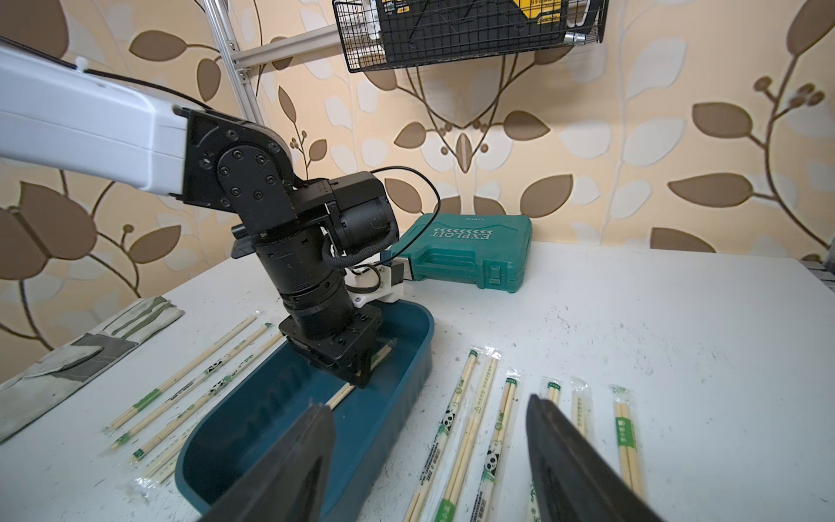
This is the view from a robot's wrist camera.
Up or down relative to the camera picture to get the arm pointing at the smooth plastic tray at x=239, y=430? Down.
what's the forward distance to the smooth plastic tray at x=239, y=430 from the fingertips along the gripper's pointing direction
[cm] 13.3 cm.
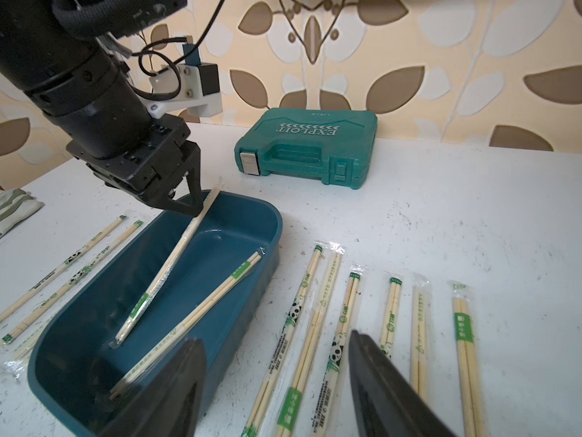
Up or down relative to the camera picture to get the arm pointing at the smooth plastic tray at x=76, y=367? Down.
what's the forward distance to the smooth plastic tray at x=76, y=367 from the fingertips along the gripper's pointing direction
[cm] 9.2 cm.
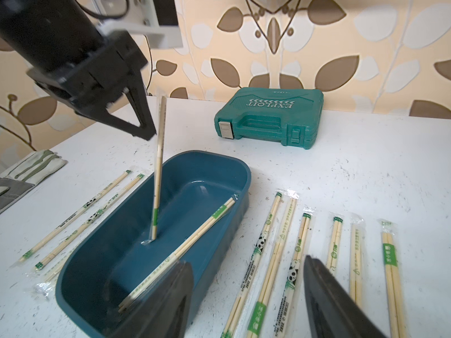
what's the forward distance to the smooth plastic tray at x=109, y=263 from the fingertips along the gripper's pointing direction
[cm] 12.0 cm.
